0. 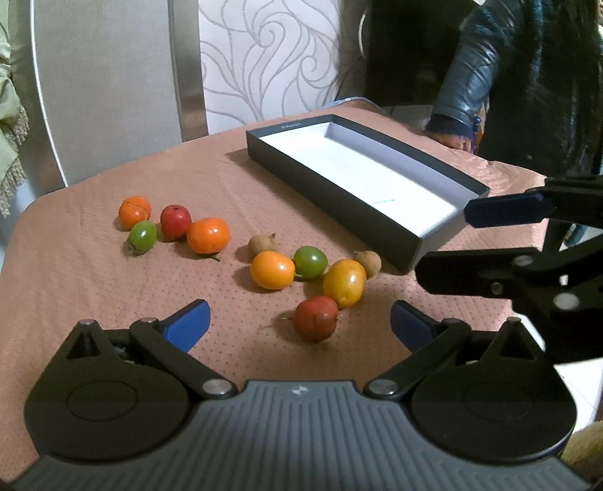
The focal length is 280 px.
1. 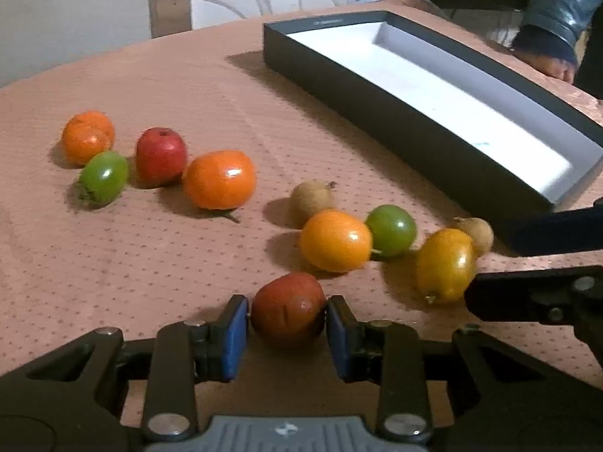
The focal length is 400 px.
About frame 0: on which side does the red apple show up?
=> left
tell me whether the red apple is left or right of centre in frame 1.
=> left
